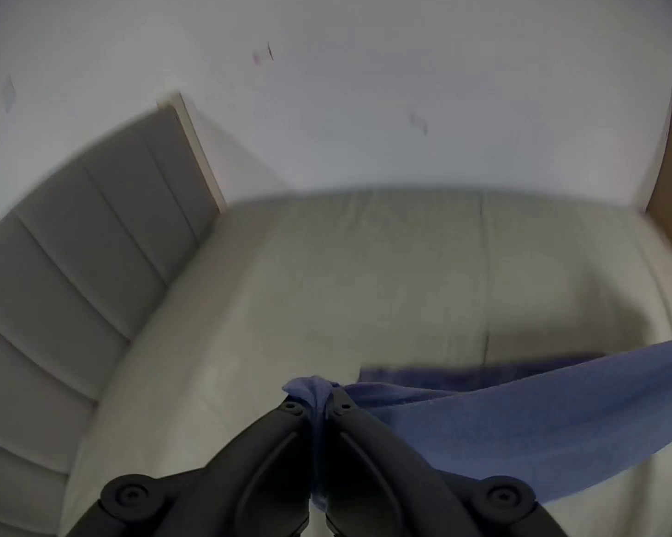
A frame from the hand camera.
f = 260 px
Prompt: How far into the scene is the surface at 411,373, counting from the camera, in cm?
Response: Roughly 28.8 centimetres from the viewpoint.

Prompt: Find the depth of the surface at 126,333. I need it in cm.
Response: 40.1 centimetres from the camera.

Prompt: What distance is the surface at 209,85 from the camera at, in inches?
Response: Its depth is about 20.5 inches.

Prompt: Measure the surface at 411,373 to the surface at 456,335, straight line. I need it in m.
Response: About 0.081 metres, straight-line.

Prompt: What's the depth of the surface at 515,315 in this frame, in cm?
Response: 31.8 centimetres from the camera.

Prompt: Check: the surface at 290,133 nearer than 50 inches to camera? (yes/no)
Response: yes

